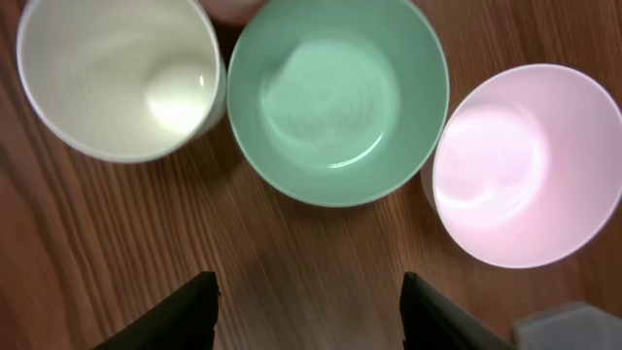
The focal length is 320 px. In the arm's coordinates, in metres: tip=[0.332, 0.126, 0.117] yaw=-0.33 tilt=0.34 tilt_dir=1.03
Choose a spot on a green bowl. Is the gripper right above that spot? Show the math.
Green bowl: pixel (338, 97)
Where the gripper would land: (297, 201)
Error right in the picture ≈ 0.028 m
Error up in the picture ≈ 0.072 m
Picture right, in the arm's axes = (cos(yaw), sin(yaw)) = (cos(-0.33), sin(-0.33)) = (0.946, -0.324)
Picture up, in the arm's axes = (-sin(yaw), cos(yaw)) = (0.324, 0.946)
Move = error right × picture right + error up × picture up = 0.028 × (0.946, -0.324) + 0.072 × (0.324, 0.946) = (0.050, 0.059) m
Goal = tip + move = (0.332, 0.126) + (0.050, 0.059) = (0.382, 0.185) m
Distance to move = √(0.050² + 0.059²) = 0.077 m
Lined up (within 0.02 m)? 0.077 ≥ 0.02, so no
